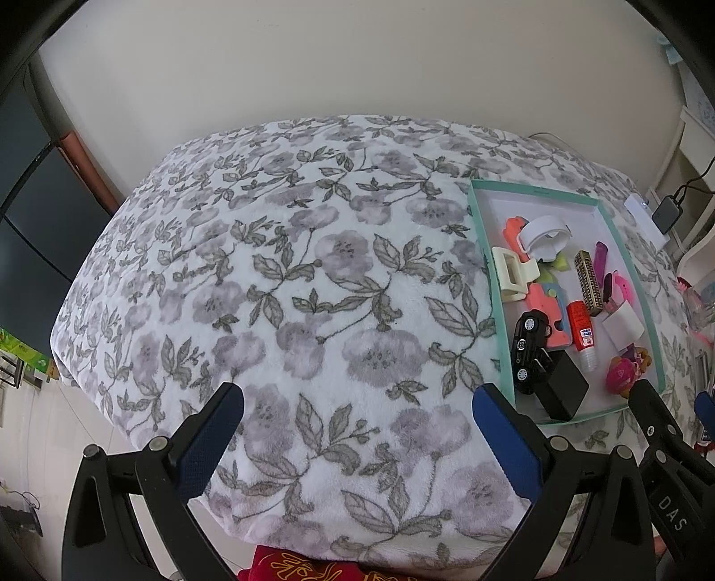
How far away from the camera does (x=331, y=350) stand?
0.852ft

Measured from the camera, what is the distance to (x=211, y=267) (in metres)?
0.333

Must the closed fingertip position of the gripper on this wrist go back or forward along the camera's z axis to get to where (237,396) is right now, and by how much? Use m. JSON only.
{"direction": "back", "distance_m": 0.027}

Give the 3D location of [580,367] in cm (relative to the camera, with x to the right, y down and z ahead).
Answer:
(22.9, 6.2, 20.7)

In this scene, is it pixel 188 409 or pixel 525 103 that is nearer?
pixel 188 409

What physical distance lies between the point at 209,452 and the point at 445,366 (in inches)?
8.26

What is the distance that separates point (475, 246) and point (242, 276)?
283 millimetres

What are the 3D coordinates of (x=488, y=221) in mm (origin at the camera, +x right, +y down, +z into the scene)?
(167, -108, 306)

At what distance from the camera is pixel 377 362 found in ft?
0.815

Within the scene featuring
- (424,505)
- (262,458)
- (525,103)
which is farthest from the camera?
(525,103)

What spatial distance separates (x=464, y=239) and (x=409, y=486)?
26.8 centimetres

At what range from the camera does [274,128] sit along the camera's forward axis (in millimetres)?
520

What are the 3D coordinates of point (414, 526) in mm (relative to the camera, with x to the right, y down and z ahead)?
(49, 184, 173)

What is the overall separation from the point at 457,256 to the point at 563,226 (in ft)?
0.419

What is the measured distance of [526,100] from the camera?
0.353 meters

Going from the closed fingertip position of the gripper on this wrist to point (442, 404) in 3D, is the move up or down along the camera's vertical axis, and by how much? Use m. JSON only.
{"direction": "down", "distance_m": 0.050}

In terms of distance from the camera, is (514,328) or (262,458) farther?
(514,328)

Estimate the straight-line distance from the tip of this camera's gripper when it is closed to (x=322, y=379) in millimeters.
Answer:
125

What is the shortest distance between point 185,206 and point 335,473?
19.93 inches

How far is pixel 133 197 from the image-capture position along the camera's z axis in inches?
20.52

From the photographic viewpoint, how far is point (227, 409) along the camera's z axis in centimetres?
9.3

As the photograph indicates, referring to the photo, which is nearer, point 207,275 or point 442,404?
point 442,404

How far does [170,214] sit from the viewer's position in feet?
1.393

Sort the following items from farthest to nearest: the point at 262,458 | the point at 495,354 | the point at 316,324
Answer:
the point at 316,324, the point at 495,354, the point at 262,458

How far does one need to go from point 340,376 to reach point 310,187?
0.884 feet

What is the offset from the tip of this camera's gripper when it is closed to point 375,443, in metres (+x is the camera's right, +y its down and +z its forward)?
(0.017, 0.081, 0.084)

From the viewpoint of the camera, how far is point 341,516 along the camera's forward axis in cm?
18.5
